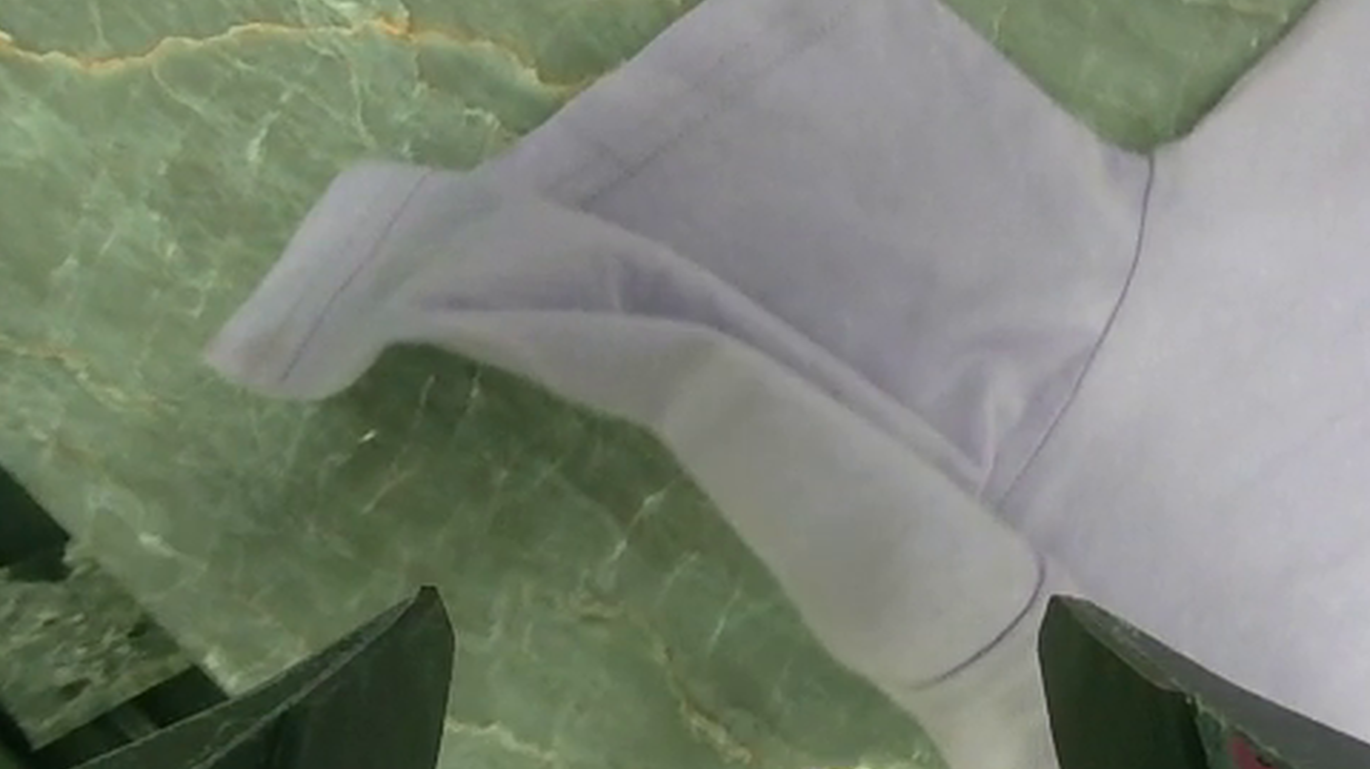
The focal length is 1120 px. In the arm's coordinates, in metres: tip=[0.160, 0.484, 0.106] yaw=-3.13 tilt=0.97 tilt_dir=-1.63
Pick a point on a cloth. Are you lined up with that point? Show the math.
Cloth: at (1308, 390)
Spot straight below the gripper: (707, 612)
Error right in the image ≈ 0.137 m
Error up in the image ≈ 0.048 m
Image right, in the arm's axes = (cos(yaw), sin(yaw)) = (cos(-3.13), sin(-3.13)) = (-1.000, -0.012)
Image up, in the arm's axes = (-sin(yaw), cos(yaw)) = (0.012, -1.000)
Move = error right · image right + error up · image up = 0.137 · (-1.000, -0.012) + 0.048 · (0.012, -1.000) = (-0.136, -0.050) m
Goal = tip + move = (0.160, 0.484) + (-0.136, -0.050) = (0.024, 0.434) m
Length of the move = √((-0.136)² + (-0.050)²) = 0.145 m
Lined up (within 0.02 m)? 0.145 ≥ 0.02, so no
